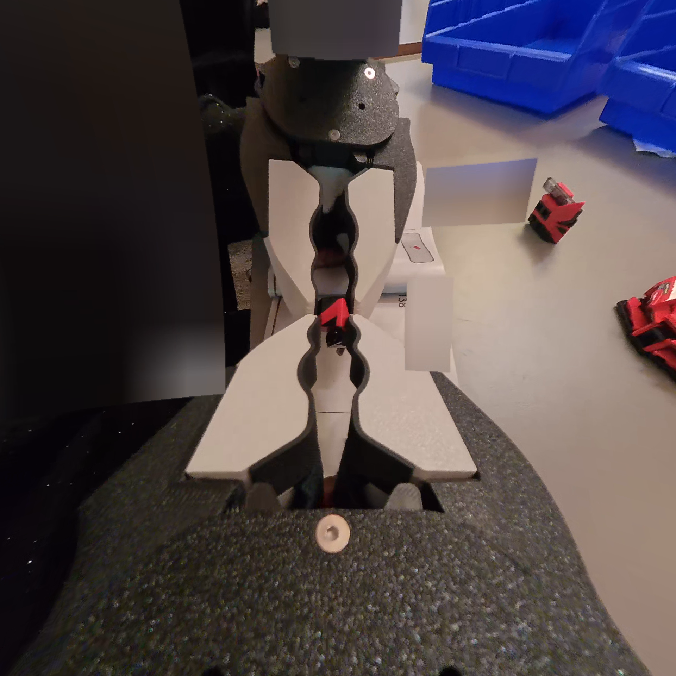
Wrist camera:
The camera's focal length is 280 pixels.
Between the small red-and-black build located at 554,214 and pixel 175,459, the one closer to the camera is pixel 175,459.
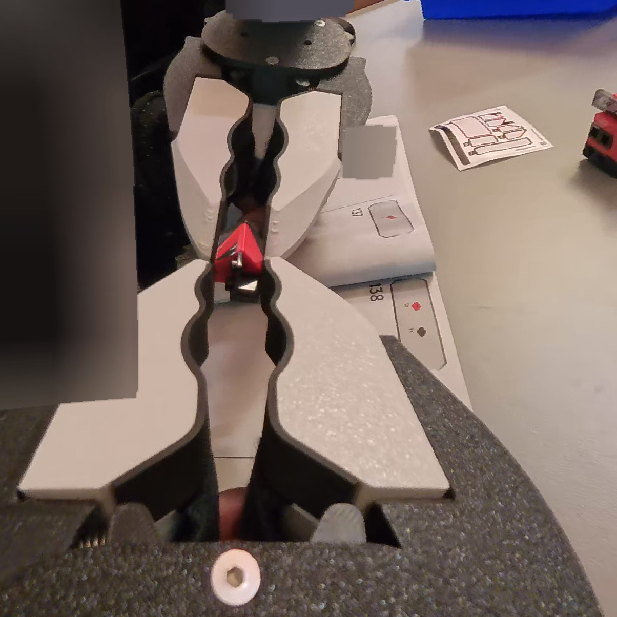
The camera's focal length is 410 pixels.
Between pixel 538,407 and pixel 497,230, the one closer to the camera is pixel 538,407.
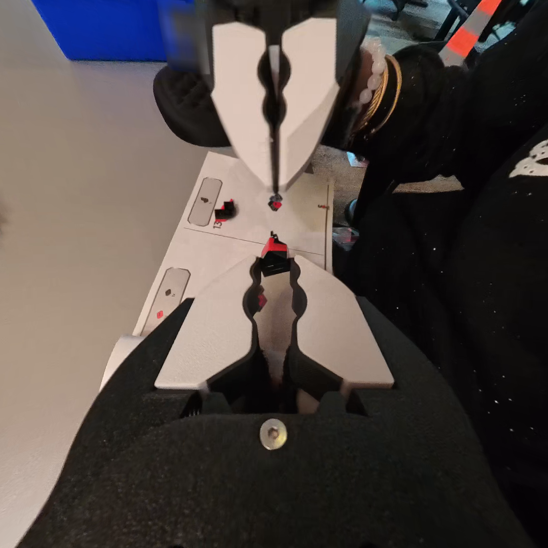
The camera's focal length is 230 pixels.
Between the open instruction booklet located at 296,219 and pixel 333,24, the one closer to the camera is pixel 333,24.
